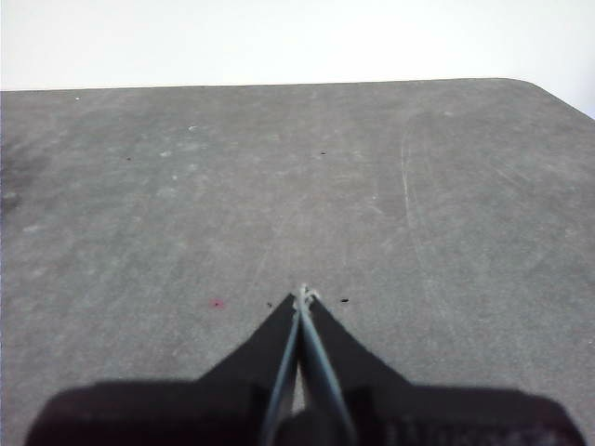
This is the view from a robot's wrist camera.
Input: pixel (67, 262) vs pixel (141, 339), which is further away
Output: pixel (67, 262)
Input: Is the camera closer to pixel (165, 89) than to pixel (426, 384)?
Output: no
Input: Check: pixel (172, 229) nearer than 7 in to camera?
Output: no
